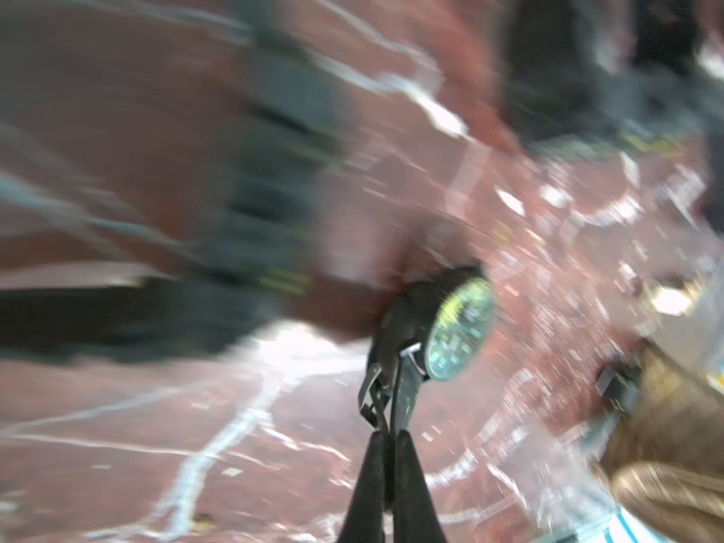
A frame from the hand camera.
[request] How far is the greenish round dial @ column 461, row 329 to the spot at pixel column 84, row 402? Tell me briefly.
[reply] Roughly 12.2 centimetres in a straight line.
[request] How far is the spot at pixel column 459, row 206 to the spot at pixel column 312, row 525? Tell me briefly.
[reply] Roughly 16.9 centimetres in a straight line.
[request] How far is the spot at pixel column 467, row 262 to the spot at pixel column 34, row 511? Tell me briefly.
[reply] Roughly 16.8 centimetres in a straight line.
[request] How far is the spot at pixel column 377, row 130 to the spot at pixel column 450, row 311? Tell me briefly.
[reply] Roughly 6.5 centimetres in a straight line.
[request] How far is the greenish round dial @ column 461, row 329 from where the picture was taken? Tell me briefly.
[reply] The greenish round dial @ column 461, row 329 sits about 11.7 centimetres away.
